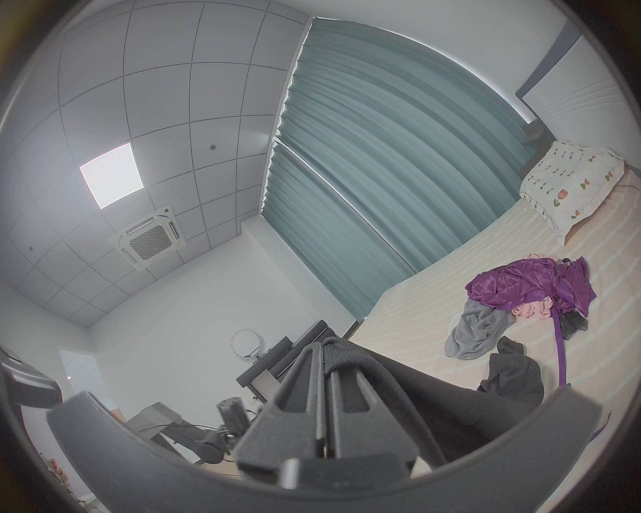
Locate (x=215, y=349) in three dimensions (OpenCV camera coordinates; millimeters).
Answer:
(-1677, 1484, 2306)

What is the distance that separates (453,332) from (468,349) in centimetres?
11.0

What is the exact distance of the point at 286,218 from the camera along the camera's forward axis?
2919mm

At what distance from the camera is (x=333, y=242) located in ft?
7.971

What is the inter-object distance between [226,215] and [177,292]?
1.624 metres

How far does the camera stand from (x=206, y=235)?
269.4 centimetres

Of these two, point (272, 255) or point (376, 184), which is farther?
point (272, 255)

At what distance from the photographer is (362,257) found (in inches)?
86.81

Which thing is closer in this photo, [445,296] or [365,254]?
[445,296]

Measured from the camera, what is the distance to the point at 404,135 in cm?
119.6

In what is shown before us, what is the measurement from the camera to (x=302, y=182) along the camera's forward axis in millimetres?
2256

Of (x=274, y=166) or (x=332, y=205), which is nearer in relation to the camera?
(x=332, y=205)

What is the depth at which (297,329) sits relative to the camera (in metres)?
2.884

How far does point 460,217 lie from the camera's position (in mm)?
1214

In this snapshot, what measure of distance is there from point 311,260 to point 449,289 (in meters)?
2.394

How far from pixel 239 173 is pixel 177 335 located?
275.7cm

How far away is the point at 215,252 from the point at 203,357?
188.9cm

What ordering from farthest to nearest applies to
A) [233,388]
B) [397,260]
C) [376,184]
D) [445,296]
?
[233,388] → [397,260] → [376,184] → [445,296]

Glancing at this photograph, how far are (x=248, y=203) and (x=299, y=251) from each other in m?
1.290

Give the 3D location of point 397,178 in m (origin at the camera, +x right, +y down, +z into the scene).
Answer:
(0.714, -0.725, 1.436)

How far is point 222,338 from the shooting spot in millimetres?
2422

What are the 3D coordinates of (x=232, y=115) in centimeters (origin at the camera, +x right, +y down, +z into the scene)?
(-98.6, -159.0, 147.2)

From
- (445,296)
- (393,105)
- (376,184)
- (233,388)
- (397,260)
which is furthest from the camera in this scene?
(233,388)
